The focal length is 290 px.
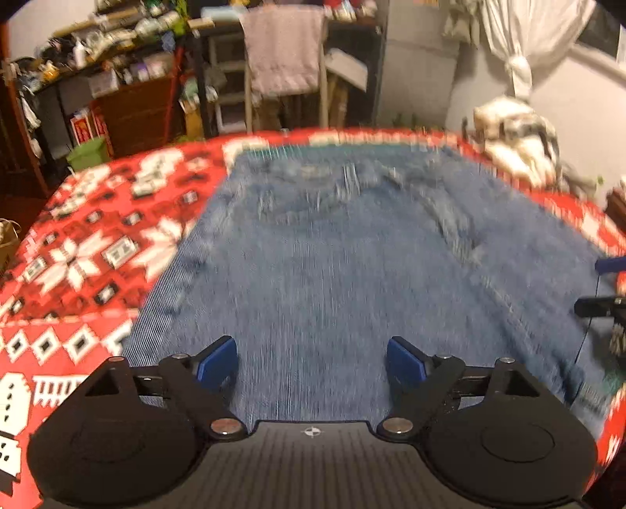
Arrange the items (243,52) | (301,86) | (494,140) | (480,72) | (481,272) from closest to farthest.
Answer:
(481,272)
(494,140)
(301,86)
(480,72)
(243,52)

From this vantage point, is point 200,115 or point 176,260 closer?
point 176,260

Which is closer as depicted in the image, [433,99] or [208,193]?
[208,193]

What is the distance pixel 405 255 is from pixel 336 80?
1.552 metres

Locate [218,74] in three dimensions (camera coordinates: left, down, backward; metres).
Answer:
(0.559, -1.157, -1.352)

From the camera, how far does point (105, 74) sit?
1014 mm

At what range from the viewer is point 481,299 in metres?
0.192

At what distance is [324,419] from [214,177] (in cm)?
29.5

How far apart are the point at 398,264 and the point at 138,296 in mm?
204

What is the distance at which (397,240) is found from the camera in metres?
0.233

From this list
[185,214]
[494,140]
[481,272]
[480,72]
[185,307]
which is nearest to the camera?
[185,307]

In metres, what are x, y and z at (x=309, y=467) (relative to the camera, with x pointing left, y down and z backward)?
(0.001, 0.037, -0.046)

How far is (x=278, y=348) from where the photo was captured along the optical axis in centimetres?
16.9

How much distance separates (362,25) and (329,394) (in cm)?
168.0

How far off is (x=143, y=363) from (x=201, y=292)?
6.6 centimetres

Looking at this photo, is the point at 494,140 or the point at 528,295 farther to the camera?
the point at 494,140

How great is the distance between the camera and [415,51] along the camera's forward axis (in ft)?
3.914

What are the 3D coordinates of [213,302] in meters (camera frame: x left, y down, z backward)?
(0.069, 0.020, -0.190)

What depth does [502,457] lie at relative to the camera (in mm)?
41

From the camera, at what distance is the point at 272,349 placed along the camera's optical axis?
0.169m

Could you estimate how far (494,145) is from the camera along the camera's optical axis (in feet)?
1.295

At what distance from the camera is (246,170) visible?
0.999ft

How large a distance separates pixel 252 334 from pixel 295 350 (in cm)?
2.9
